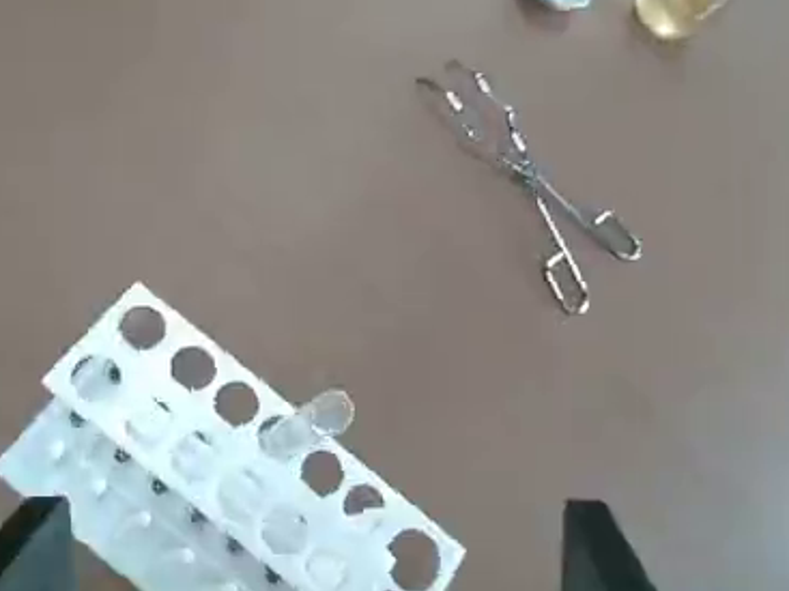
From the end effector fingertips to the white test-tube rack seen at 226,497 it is 26.0 centimeters.
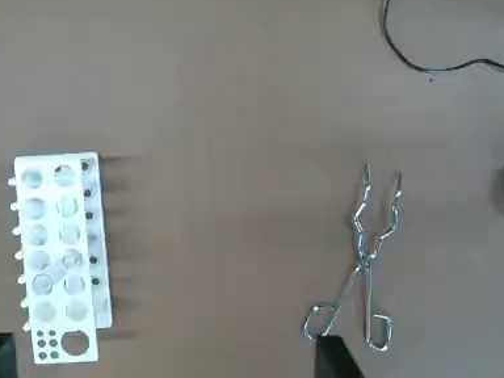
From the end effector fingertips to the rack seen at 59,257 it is 40.7 centimeters.
